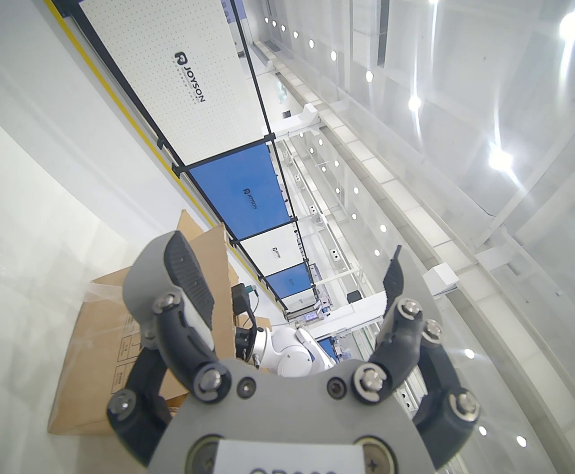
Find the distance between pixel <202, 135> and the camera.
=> approximately 220.7 cm
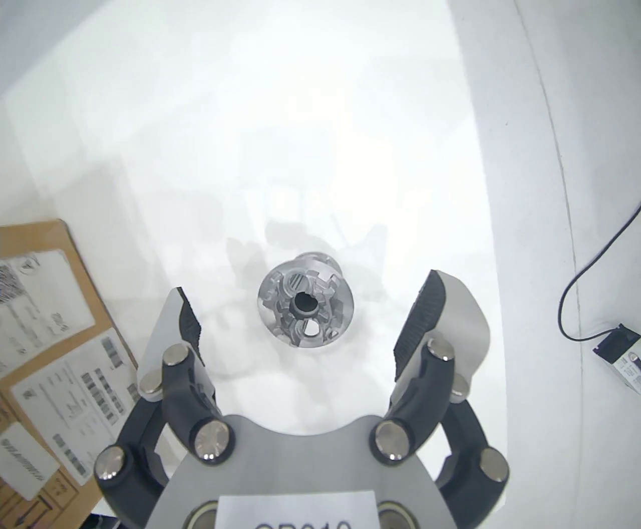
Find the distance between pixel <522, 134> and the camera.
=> approximately 56.9 cm
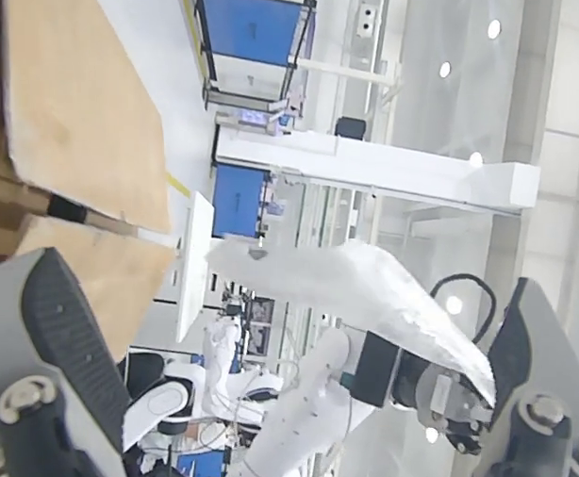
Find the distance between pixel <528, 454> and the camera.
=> approximately 7.0 cm
